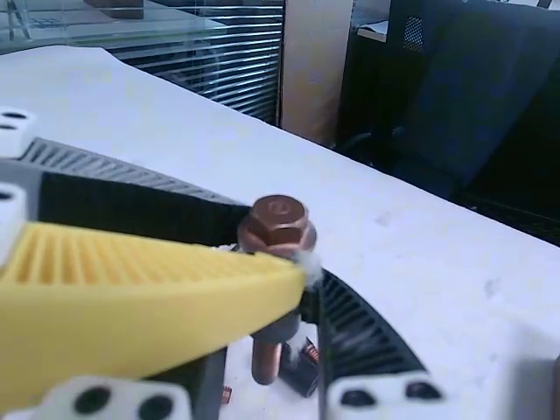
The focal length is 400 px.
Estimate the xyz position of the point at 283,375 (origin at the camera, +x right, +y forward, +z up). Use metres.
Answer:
(0.004, 0.227, -0.098)

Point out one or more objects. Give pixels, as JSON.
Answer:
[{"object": "bolt", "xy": [278, 223]}]

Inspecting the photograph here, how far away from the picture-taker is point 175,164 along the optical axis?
1.340 feet

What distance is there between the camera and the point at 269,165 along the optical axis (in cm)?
43.4

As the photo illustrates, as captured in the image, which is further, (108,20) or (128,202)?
(108,20)

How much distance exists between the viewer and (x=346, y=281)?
0.994 feet

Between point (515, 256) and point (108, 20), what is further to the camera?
point (108, 20)

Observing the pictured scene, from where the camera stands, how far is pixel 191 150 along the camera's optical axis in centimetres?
43.5

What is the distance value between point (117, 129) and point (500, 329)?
1.363ft

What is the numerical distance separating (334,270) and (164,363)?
0.816 feet

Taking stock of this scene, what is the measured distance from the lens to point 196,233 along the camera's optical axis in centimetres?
10.7

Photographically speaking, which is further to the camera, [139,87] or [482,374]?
[139,87]

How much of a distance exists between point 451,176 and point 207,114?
12.26 inches

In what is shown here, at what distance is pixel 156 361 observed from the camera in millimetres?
70

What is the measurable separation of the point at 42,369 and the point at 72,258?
1.7cm

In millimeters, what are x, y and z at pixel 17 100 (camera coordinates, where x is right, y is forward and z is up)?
(-308, 474, 123)

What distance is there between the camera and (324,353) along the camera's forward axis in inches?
3.51

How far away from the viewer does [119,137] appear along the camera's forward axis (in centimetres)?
43.6
